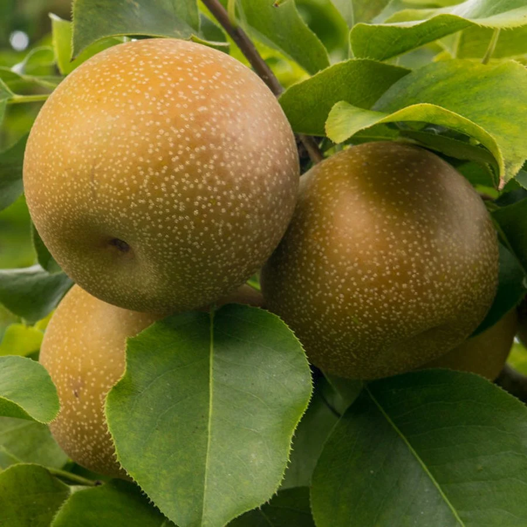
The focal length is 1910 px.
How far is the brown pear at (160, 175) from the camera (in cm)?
53.8
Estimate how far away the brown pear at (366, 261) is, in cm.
56.5
